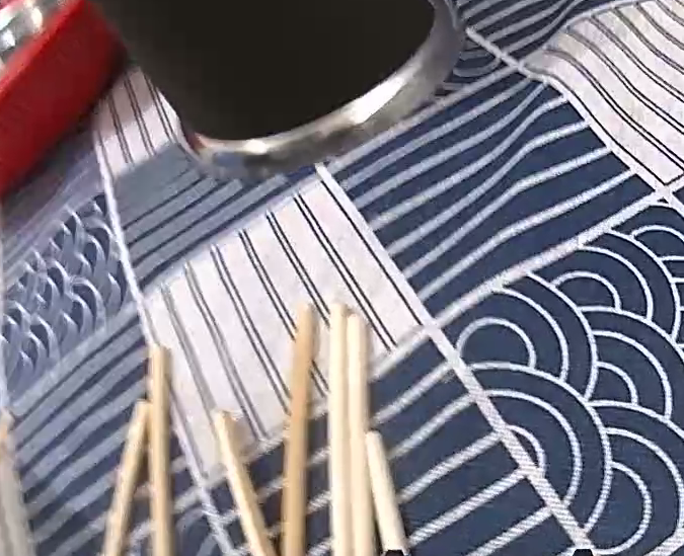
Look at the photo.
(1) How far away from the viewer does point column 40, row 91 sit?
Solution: 0.258 m
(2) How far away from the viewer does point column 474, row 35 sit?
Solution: 0.220 m
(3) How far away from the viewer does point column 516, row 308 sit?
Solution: 0.152 m
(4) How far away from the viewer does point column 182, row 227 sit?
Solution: 0.219 m
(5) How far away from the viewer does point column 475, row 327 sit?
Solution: 0.153 m
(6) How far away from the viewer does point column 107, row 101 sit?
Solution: 0.300 m
